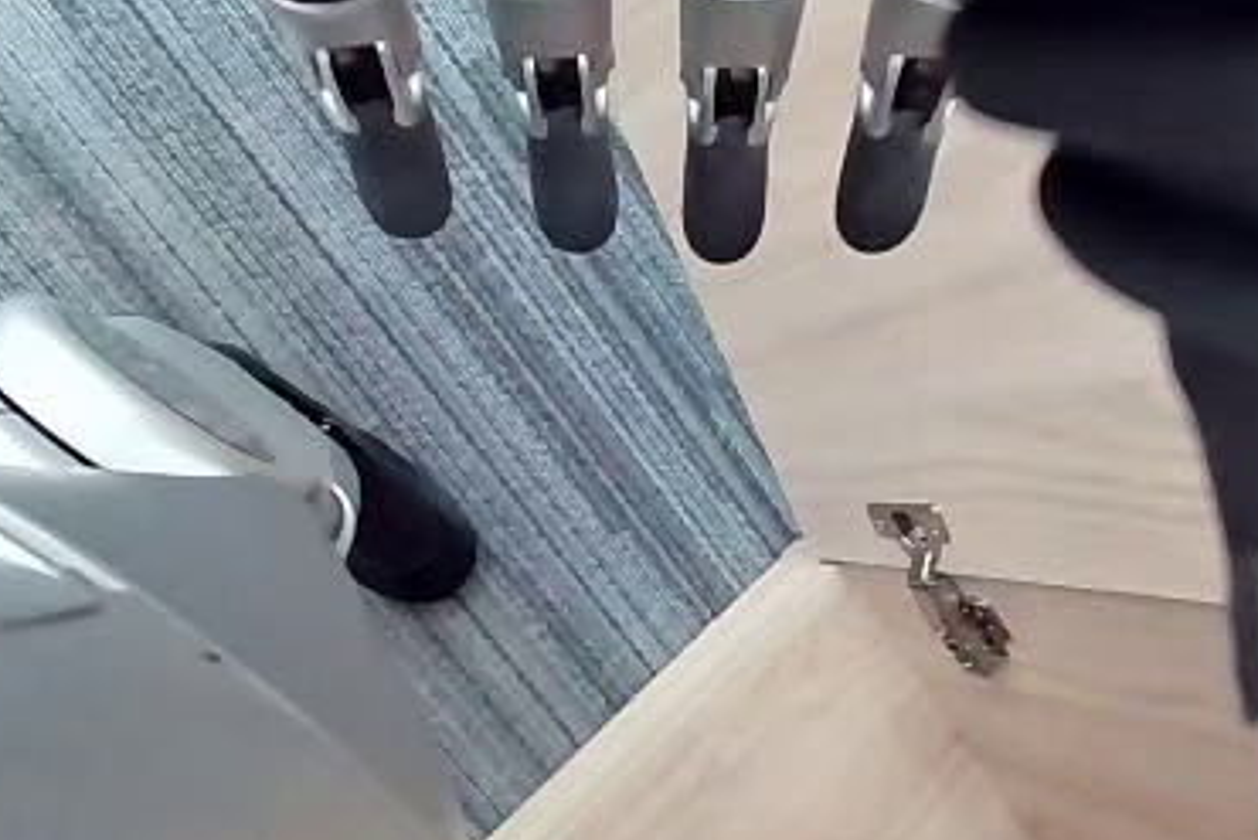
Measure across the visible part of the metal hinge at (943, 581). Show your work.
True span ≈ 10.3 cm
Opposite edges: (898, 505), (997, 671)
Span in the image = √((997 − 898)² + (671 − 505)²) = 193 px
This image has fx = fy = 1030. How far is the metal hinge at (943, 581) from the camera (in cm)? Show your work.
Distance from the camera = focal length × true span ÷ span in the image = 1030 × 10.3 ÷ 193 = 55.0 cm
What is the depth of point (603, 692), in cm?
63.0
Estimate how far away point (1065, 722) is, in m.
0.529
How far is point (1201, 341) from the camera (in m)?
0.053
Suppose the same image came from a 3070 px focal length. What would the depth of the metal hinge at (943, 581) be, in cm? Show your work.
Distance from the camera = focal length × true span ÷ span in the image = 3070 × 10.3 ÷ 193 = 163.8 cm
